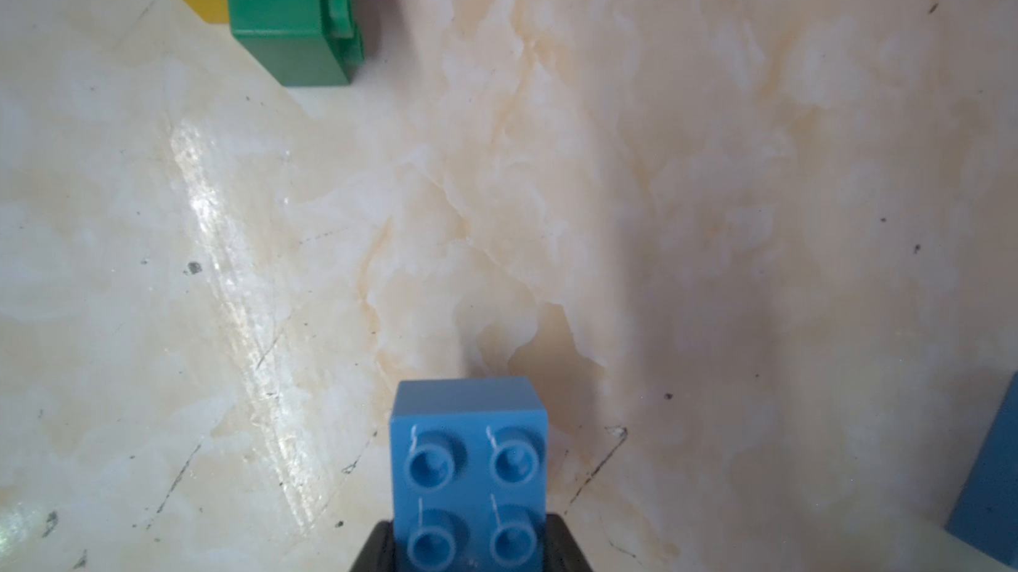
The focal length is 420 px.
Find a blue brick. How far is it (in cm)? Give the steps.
Location: (467, 427)
Edge pixels: (395, 534), (543, 534)
Size in pixels = 543 - 395 = 148 px
Real size: about 3.0 cm
Distance = focal length * real size / size in pixels = 420 * 3.0 / 148 = 8.5 cm
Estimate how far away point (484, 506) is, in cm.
8.3
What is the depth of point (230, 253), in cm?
12.3
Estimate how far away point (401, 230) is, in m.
0.127
